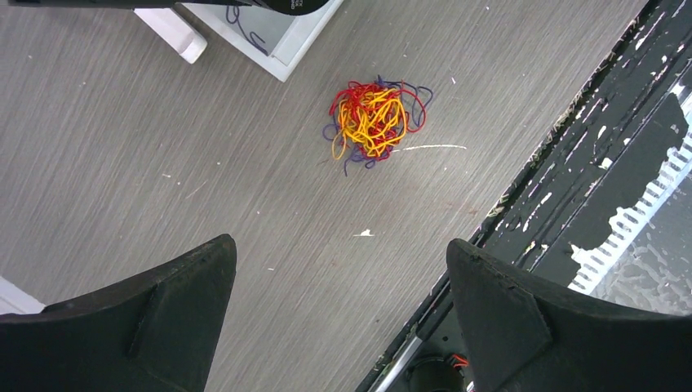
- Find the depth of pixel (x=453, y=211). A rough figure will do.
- 39 centimetres.
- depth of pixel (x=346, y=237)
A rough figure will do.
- Depth: 41 centimetres.
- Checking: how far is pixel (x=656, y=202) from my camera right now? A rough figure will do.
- 37 centimetres from the camera.
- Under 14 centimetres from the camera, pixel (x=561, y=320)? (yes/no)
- yes
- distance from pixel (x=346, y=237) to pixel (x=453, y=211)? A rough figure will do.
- Close to 12 centimetres.
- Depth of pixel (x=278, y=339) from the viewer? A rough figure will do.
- Close to 43 centimetres.
